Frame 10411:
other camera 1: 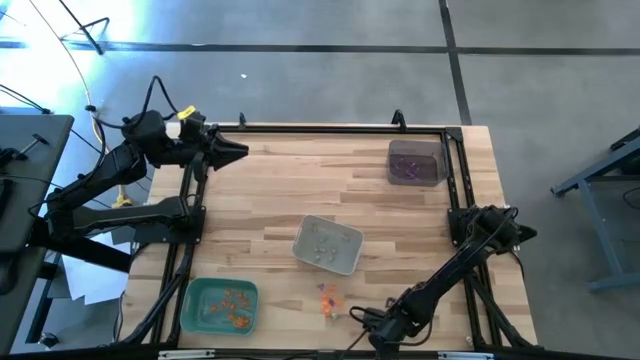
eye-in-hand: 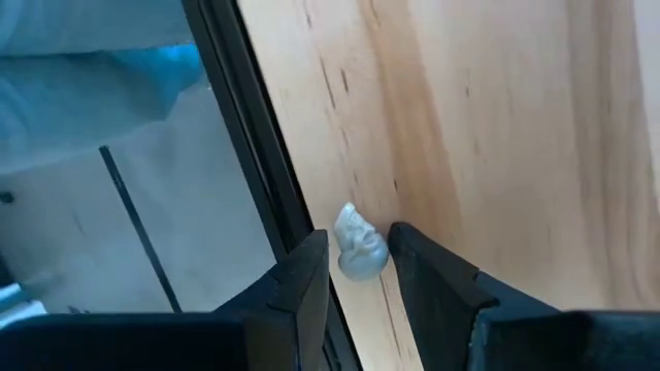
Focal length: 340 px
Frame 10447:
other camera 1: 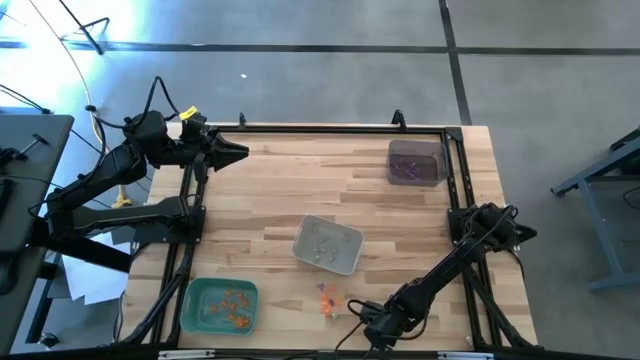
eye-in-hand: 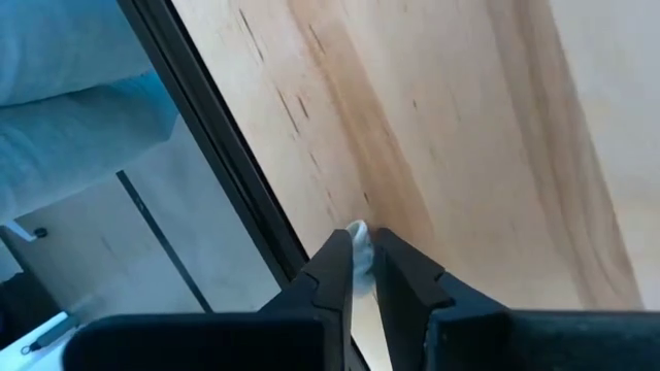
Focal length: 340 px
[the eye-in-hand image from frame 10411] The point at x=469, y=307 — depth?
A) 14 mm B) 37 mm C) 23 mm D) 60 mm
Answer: D) 60 mm
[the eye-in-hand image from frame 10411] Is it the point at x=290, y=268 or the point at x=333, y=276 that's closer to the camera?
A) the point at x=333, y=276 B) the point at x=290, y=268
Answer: B) the point at x=290, y=268
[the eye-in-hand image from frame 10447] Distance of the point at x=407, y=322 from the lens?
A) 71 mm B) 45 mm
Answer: A) 71 mm
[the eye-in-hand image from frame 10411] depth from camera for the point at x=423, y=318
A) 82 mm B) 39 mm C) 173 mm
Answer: A) 82 mm
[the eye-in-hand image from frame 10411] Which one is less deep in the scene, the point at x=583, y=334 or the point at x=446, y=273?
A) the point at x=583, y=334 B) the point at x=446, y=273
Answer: A) the point at x=583, y=334
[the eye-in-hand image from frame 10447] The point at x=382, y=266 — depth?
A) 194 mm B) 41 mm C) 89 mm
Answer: C) 89 mm
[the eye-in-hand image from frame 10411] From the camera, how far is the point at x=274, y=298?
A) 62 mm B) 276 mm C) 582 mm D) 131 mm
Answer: A) 62 mm
